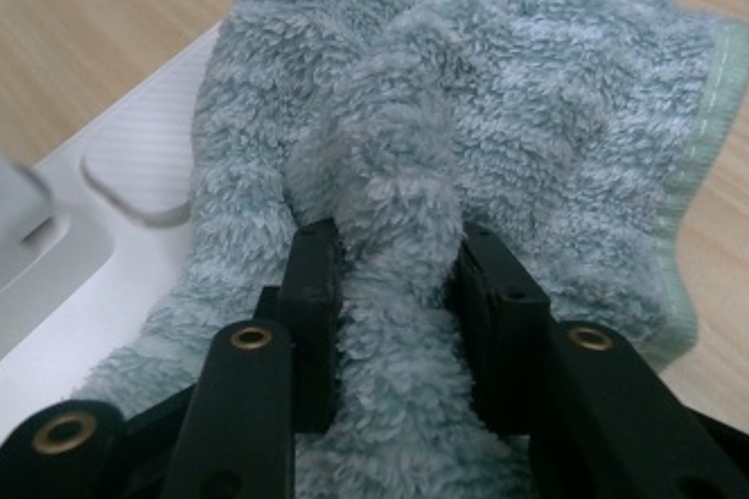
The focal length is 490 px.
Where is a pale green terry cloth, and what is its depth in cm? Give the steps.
Position in the image: (510, 100)
Endpoints: (192, 132), (693, 327)
Size in pixels = sqrt((693 - 192)^2 + (327 - 132)^2) = 538 px
True size: about 11.3 cm
Depth = focal length * true size / size in pixels = 490 * 11.3 / 538 = 10.3 cm
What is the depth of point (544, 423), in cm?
6.7
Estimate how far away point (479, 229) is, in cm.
9.4
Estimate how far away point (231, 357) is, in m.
0.06
